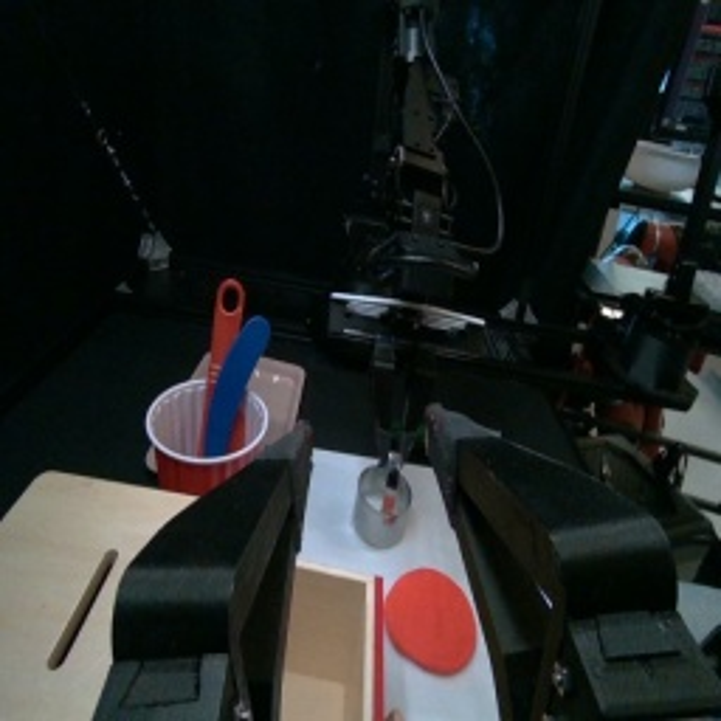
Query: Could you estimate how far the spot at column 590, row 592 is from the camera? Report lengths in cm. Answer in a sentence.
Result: Measured from the camera, the spot at column 590, row 592 is 6.0 cm away.
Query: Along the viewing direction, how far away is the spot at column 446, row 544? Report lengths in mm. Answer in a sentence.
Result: Looking through the camera, the spot at column 446, row 544 is about 446 mm away.
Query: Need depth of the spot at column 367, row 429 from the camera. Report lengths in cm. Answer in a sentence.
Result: The spot at column 367, row 429 has a depth from the camera of 58.3 cm.
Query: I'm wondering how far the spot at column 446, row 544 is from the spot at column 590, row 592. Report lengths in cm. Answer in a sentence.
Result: A string stretched from the spot at column 590, row 592 to the spot at column 446, row 544 would measure 40.7 cm.
